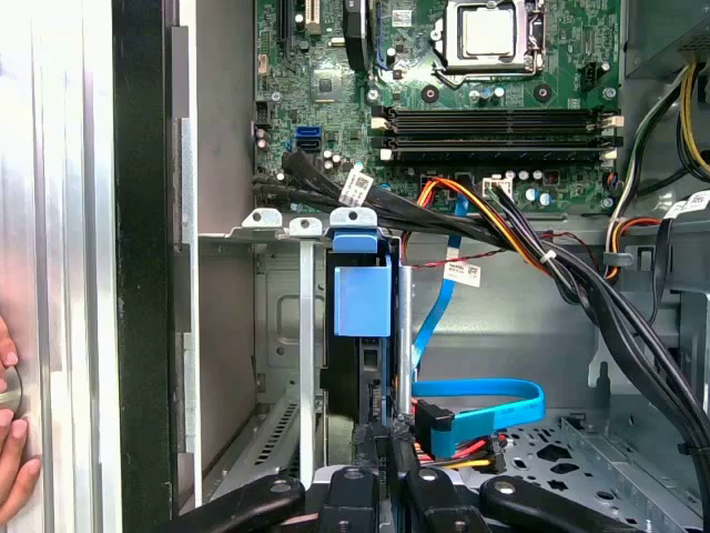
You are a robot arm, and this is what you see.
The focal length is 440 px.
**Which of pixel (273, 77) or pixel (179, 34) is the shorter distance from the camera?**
Pixel (179, 34).

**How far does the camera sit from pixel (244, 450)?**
23.5 cm.

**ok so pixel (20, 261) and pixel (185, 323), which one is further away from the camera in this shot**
Pixel (20, 261).

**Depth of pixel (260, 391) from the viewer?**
31.8 cm.

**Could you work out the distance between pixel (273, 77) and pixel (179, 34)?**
15.7 cm.

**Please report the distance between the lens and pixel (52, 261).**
33.6 cm.

